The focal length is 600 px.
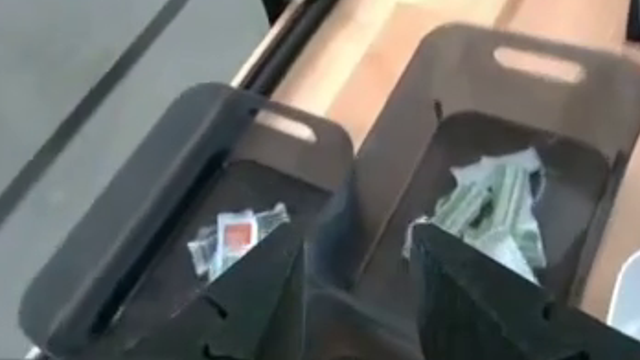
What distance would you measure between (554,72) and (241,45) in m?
1.558

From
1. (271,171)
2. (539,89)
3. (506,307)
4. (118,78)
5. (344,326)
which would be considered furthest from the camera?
(118,78)

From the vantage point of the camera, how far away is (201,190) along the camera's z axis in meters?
0.457

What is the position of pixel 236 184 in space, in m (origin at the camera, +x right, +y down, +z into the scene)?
(-0.064, 0.003, 0.456)

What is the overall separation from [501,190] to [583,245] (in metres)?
0.059

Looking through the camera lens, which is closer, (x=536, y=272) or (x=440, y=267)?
(x=440, y=267)

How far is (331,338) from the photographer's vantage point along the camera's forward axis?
364 millimetres

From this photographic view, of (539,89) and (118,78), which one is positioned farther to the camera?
(118,78)

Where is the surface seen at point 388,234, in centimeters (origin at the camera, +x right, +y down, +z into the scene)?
(4.6, 3.6, 40.8)

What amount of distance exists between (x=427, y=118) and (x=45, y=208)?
1524 mm

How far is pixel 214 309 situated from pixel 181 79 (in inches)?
72.12

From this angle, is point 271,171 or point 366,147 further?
point 271,171

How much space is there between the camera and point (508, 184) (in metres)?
0.394

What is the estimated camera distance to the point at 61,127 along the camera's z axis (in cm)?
183.9

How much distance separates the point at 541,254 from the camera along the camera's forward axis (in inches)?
14.65

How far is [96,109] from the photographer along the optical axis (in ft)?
6.041

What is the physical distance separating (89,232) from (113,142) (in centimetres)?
146.1

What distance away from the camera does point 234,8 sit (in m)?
1.950

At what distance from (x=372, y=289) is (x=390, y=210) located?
57 millimetres

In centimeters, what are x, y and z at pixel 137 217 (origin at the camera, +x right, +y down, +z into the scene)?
(-12.7, 2.6, 41.3)

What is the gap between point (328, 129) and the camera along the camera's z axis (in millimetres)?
372

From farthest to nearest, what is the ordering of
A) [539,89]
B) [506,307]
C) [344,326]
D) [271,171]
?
[271,171]
[539,89]
[344,326]
[506,307]

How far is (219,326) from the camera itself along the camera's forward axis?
6.8 centimetres
